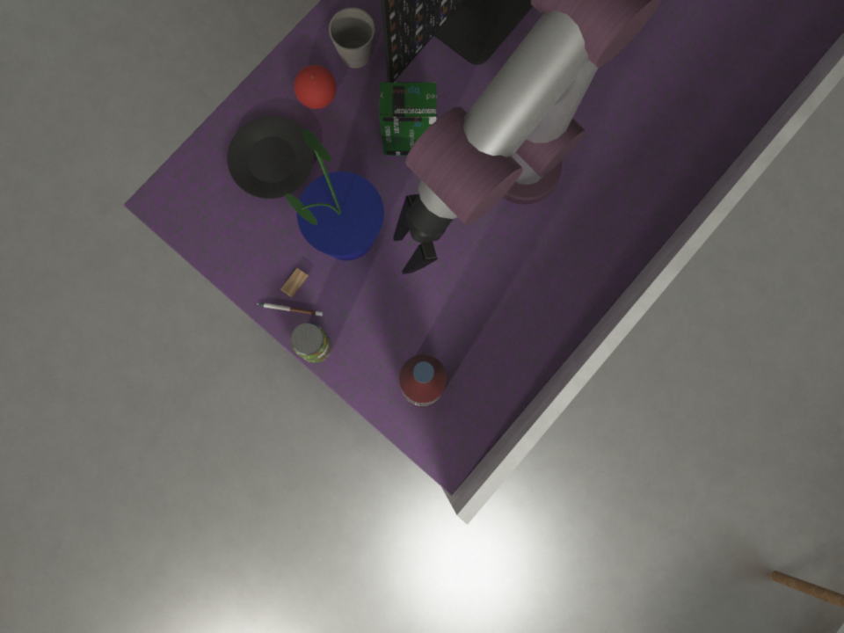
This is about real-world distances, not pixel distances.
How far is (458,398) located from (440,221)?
446 millimetres

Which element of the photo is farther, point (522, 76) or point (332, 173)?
point (332, 173)

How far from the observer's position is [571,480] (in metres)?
2.19

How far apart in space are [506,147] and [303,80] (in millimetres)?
621

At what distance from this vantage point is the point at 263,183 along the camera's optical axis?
59.68 inches

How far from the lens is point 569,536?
216.8cm

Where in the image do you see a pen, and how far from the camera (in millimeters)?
(291, 309), 1477 millimeters

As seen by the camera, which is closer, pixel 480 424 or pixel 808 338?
pixel 480 424

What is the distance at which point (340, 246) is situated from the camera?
1366 millimetres

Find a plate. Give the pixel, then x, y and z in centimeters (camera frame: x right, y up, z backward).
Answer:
(270, 157), at (-28.7, 30.1, -152.6)

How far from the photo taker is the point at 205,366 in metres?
2.23

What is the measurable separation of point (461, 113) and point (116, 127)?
1648 mm

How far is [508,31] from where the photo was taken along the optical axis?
156.2 cm

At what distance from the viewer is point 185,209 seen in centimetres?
151.3

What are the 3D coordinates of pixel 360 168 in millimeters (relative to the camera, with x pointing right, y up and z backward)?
(-118, 281, -1528)

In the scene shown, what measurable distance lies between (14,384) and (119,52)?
3.299ft

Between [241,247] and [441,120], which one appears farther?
[241,247]

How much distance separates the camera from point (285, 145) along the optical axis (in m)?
1.53

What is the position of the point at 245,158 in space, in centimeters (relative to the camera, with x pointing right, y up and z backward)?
(-33.3, 29.8, -152.3)
